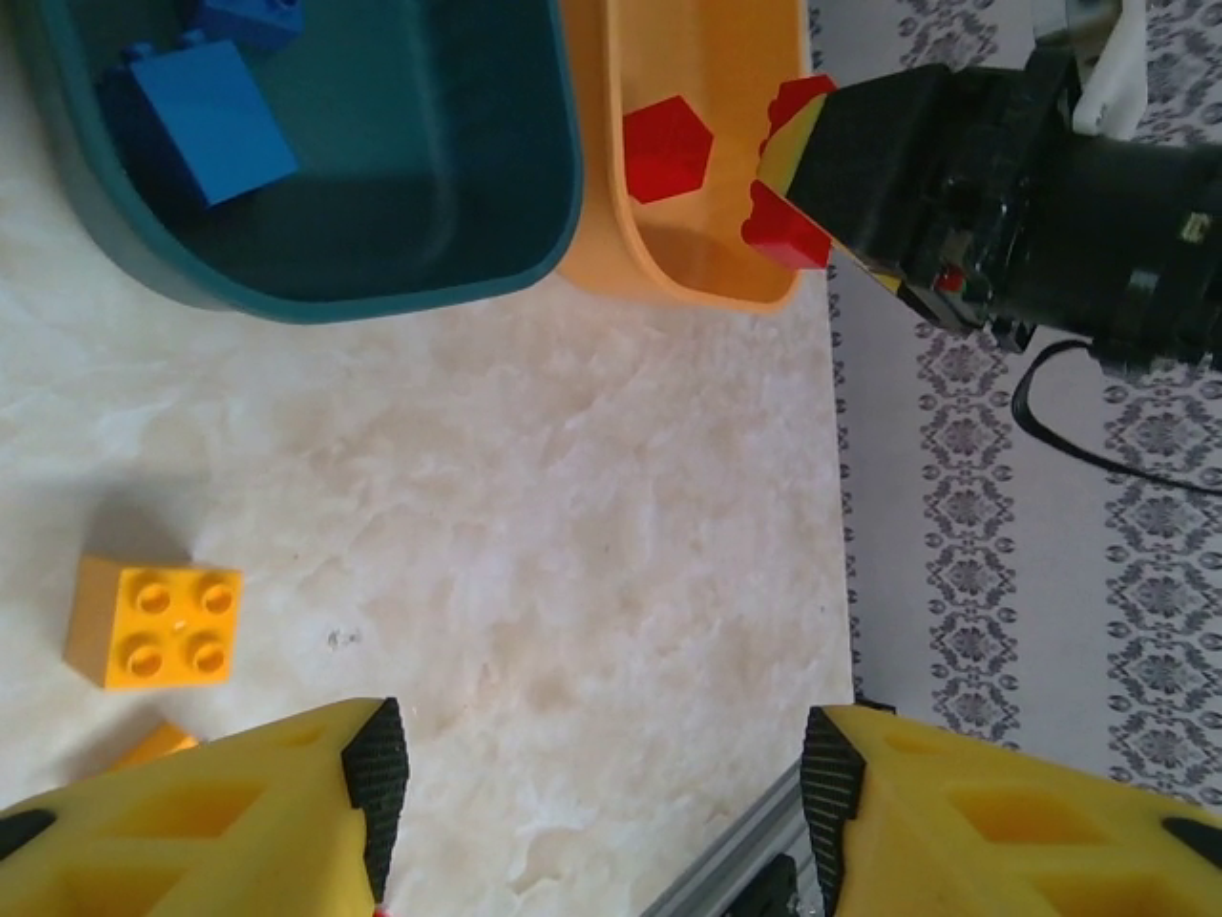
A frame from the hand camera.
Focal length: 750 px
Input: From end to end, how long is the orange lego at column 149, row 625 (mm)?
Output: ~46 mm.
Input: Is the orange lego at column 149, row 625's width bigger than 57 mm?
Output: No.
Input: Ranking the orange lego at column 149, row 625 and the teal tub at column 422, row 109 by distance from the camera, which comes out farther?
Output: The teal tub.
